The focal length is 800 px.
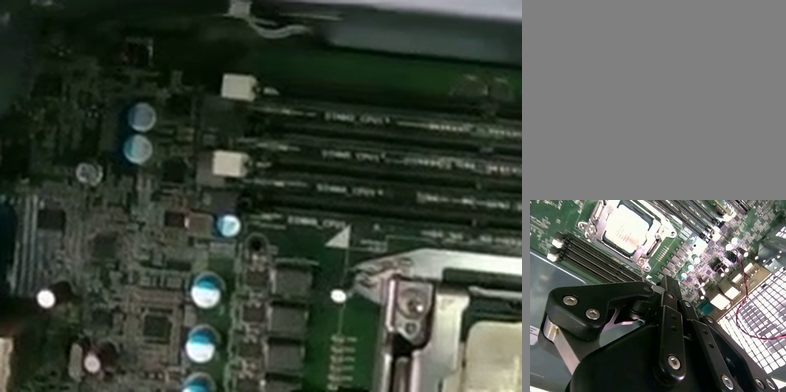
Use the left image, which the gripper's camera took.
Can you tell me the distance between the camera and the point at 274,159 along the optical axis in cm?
22.3

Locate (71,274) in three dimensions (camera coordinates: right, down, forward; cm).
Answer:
(-5.4, 2.2, 23.2)

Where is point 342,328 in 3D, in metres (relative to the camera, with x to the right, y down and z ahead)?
(0.023, 0.037, 0.230)

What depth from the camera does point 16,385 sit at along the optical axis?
222mm

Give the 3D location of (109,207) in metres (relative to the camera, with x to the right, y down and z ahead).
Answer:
(-0.043, 0.003, 0.230)

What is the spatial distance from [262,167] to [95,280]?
5.8cm

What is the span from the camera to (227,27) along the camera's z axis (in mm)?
206

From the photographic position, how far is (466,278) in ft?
0.742

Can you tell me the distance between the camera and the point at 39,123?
22.8 cm

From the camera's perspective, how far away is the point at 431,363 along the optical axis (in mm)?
224

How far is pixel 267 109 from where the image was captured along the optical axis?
221 millimetres

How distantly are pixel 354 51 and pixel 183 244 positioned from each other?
73mm

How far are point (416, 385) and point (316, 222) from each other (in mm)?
53

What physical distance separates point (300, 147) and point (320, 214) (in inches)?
0.78

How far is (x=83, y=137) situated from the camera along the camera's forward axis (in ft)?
0.749

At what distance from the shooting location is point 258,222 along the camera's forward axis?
22.9cm

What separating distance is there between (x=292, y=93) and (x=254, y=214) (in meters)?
0.036

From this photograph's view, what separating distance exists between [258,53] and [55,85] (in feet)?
0.193
